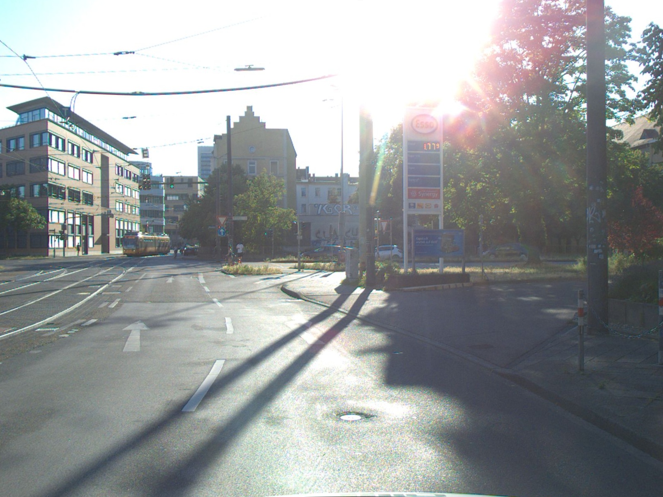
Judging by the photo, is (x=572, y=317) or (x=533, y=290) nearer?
(x=572, y=317)

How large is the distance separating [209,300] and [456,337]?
11.5 metres

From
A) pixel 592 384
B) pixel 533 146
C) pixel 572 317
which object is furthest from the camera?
pixel 533 146

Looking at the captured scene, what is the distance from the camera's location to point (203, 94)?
23.4 m

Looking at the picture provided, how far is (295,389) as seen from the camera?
296 inches

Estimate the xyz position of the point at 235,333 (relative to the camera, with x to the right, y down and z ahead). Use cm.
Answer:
(-182, 155, 1283)

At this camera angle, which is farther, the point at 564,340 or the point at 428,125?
the point at 428,125

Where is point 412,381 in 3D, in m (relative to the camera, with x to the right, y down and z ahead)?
(0.97, 1.52, 8.00)

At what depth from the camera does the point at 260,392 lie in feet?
24.4

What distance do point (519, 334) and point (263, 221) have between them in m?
65.6

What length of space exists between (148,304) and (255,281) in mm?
12449

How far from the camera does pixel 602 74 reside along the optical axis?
10.8 metres

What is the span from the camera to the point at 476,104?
39822mm

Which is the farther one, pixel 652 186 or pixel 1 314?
pixel 652 186

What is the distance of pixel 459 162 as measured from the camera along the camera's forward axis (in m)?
33.8

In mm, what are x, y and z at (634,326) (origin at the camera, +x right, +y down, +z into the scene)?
(5194, 1274, 11288)

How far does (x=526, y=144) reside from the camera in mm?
32242

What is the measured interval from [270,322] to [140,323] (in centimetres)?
280

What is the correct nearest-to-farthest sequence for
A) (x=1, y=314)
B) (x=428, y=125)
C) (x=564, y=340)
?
(x=564, y=340), (x=1, y=314), (x=428, y=125)

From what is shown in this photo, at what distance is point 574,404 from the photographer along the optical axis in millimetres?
6499

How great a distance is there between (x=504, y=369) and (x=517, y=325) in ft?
13.2

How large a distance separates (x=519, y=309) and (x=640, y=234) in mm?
21113

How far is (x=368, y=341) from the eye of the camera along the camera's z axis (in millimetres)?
11710
